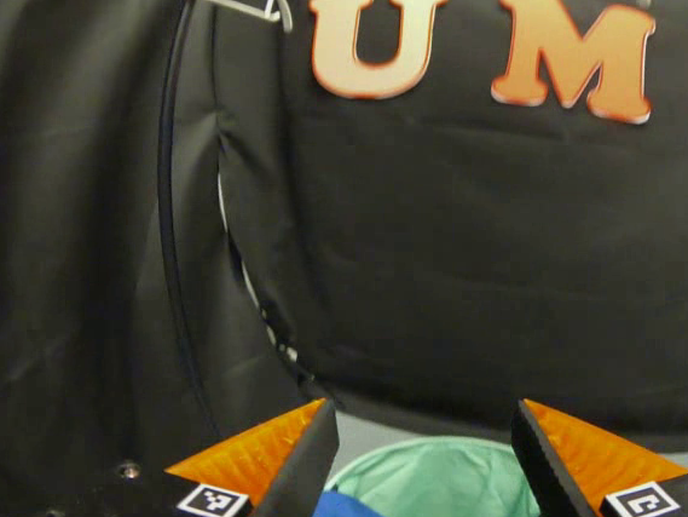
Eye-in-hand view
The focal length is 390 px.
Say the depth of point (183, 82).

75.2 centimeters

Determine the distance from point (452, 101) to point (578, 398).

92.0 centimeters

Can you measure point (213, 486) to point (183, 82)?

91.3 centimeters

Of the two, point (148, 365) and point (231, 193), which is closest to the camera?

Point (148, 365)

